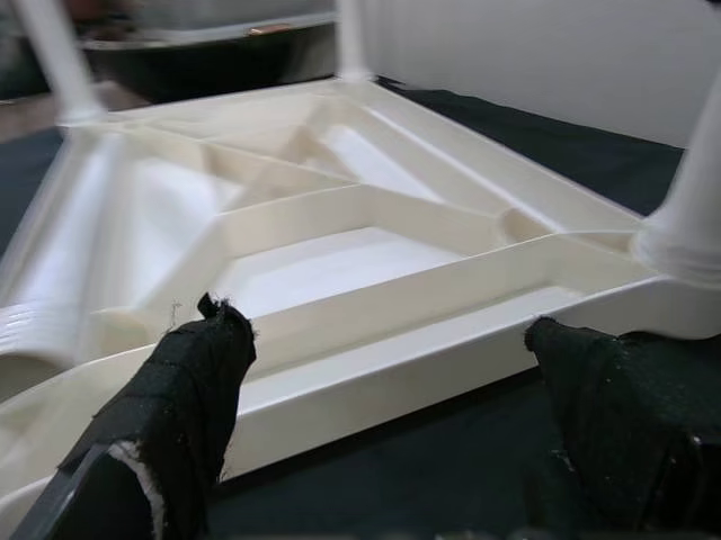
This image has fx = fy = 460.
Question: What is the distance between the camera and pixel (381,218)? Roughly is fine.
Answer: 29 centimeters

Question: does pixel (424,390) exceed 11 centimeters in distance from the camera
Write 1 for yes and 0 for no.
Answer: 1

Question: How much farther away does pixel (528,299) sit than pixel (311,457)? Roughly is fine.
Answer: 4 centimeters

Question: How far apart, point to point, are pixel (381,218) and pixel (550,465)? Roughly is fine.
Answer: 21 centimeters

Question: Of the two, pixel (550,465) and pixel (361,291), which one is farther back?
Answer: Pixel (361,291)

Question: Guess how far pixel (442,316) is from the lens. Roughly is fine.
Answer: 21 centimeters

